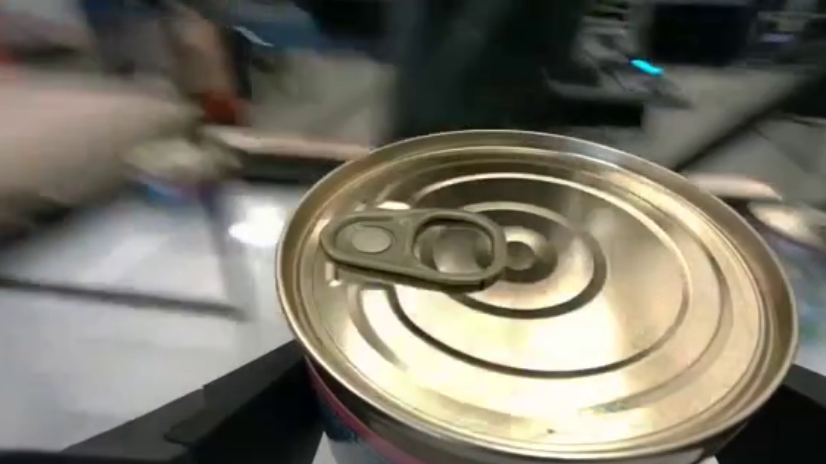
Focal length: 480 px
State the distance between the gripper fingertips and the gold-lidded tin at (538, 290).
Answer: 3.3 cm
